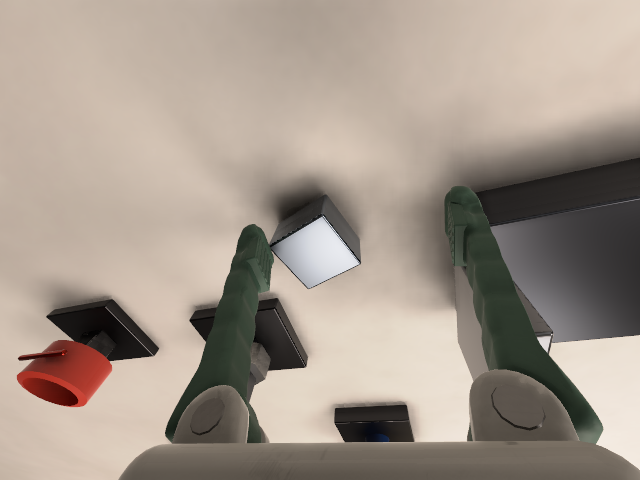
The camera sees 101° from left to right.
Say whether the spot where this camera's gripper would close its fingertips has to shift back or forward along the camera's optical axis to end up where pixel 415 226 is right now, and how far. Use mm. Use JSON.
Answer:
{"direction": "forward", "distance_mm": 36}

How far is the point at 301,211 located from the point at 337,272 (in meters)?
0.054

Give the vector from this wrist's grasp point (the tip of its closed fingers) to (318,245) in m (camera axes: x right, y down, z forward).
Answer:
(-0.022, 0.011, 0.012)

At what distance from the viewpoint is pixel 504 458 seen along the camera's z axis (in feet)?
0.144

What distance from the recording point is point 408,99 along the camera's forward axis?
6.47 inches

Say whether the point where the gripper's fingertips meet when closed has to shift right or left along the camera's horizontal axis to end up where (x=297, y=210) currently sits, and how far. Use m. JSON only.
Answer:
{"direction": "left", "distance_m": 0.039}

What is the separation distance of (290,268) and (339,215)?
0.180 ft

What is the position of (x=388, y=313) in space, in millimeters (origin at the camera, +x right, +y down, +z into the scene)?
(69, 74, 266)

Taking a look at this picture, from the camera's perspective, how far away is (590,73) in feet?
0.490

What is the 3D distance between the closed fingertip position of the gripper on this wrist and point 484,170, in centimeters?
10.2

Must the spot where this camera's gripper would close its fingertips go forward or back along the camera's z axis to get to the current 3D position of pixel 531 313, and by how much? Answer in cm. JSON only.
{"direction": "back", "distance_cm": 5.6}

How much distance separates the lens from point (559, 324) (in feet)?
0.632

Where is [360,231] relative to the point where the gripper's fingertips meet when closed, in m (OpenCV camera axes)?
(0.013, 0.001, 0.043)

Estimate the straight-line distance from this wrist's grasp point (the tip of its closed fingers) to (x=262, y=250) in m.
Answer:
0.059

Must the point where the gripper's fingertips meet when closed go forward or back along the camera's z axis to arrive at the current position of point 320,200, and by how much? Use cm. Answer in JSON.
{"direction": "forward", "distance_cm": 2.1}

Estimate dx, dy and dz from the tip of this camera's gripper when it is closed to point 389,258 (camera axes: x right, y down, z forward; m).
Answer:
(0.040, 0.024, 0.055)

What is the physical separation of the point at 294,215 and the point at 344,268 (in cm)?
5.7

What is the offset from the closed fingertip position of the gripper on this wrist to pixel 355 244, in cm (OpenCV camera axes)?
(0.7, 1.1, 2.7)

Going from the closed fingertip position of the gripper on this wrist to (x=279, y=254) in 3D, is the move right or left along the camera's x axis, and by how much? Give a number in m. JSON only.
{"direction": "left", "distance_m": 0.050}

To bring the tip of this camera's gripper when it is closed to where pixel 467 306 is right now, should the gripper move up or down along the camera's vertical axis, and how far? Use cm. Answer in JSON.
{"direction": "down", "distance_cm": 4.8}
